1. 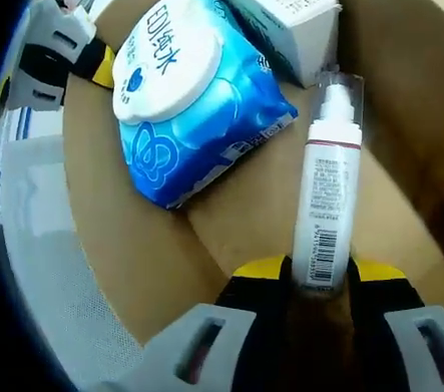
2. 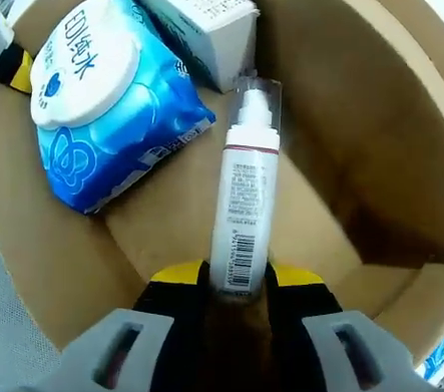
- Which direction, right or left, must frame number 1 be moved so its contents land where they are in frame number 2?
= left
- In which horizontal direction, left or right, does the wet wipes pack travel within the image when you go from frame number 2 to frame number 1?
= right
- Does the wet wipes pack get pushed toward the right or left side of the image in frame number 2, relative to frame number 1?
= left
